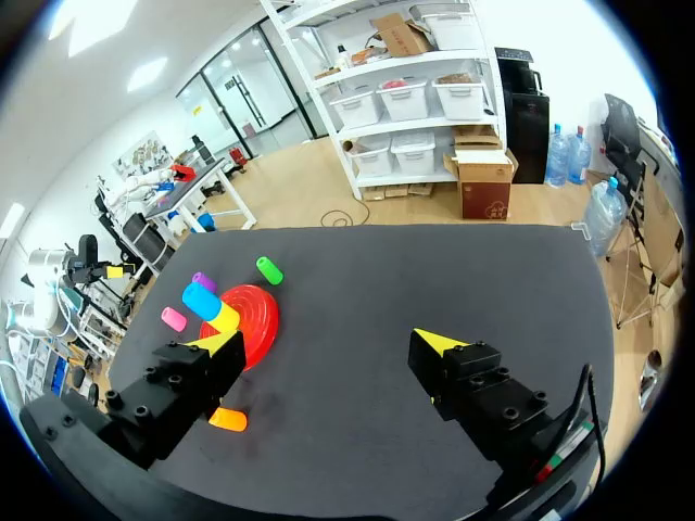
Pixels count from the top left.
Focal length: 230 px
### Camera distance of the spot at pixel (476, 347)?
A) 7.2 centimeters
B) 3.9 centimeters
A

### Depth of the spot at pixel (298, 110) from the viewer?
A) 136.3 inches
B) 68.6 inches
A

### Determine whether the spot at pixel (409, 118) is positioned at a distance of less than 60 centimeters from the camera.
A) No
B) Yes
A

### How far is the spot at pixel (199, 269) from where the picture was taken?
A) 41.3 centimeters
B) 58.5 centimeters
B

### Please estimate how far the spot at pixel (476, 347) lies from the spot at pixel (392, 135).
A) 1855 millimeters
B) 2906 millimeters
A

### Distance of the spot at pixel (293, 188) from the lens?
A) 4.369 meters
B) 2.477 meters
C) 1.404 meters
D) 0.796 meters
B

